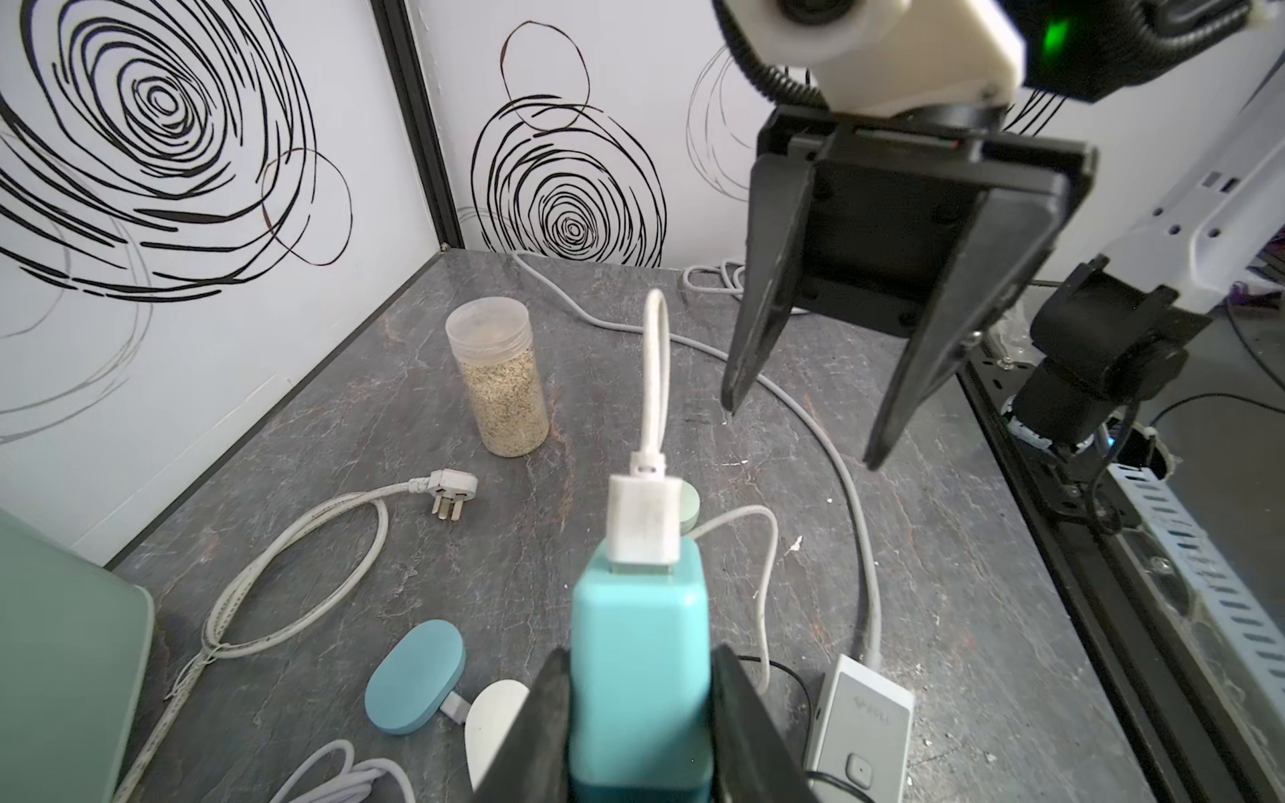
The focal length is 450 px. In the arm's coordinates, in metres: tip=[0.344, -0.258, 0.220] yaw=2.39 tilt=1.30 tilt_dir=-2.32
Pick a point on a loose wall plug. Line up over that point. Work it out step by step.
Loose wall plug: at (450, 485)
Where the gripper would land: (639, 659)
Gap right in the image ≈ -0.154 m
Gap up in the image ≈ 0.191 m
Image right, in the arm's axes = (cos(yaw), sin(yaw)) = (cos(2.39), sin(2.39)) = (-0.731, 0.683)
Image up, in the arm's axes = (-sin(yaw), cos(yaw)) = (-0.683, -0.731)
Move = gap right · image right + gap up · image up = -0.154 · (-0.731, 0.683) + 0.191 · (-0.683, -0.731) = (-0.018, -0.245) m
Target = tip + move = (0.344, -0.258) + (-0.018, -0.245) = (0.326, -0.503) m
Distance to move = √((-0.018)² + (-0.245)²) = 0.246 m
Lined up already (within 0.02 m)? 0.246 ≥ 0.02, so no
